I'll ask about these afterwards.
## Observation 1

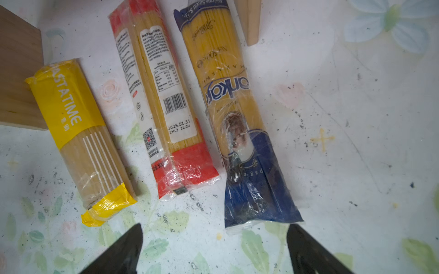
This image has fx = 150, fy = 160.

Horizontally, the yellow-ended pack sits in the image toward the left.
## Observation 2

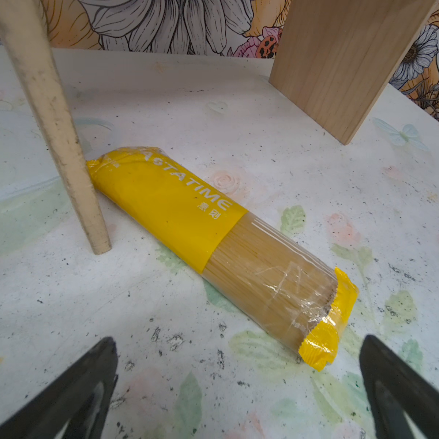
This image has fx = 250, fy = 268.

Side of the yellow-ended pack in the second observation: right.
